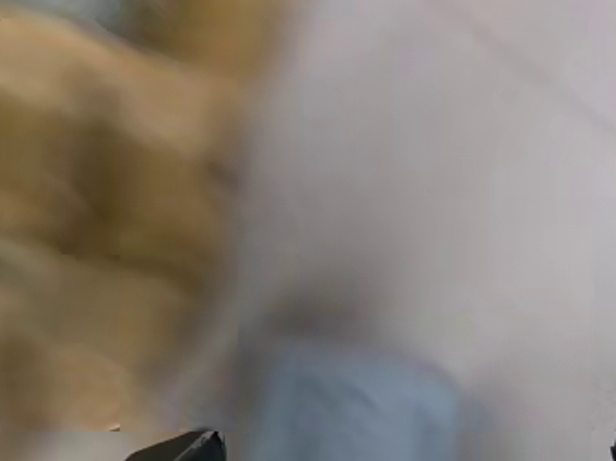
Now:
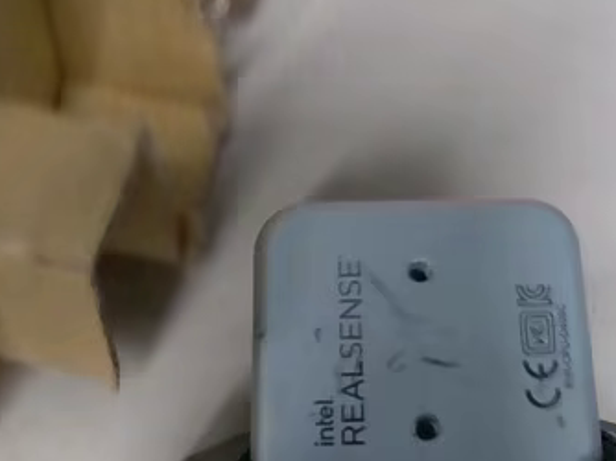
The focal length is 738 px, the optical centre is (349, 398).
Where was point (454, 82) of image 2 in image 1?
[374, 240]
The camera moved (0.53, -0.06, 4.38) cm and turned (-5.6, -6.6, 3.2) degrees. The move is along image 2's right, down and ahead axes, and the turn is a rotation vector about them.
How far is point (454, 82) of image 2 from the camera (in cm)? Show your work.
Same point in image 1: (374, 240)
Lens distortion: small
Without the rotation = (374, 240) rotated by (5.6, 6.6, -3.2) degrees = (450, 157)
Shift in y = 157 - 82 = 75 px
Pixels from centre = 157 - 398 = -241 px
Depth = (focal length * move down - pixels from centre * move ahead) / shift = (738 * (-0.06) - (-241) * 4.38) / 75 = (-44.28 - (-1055.58)) / 75 = 1011.3 / 75 = 13.5 cm
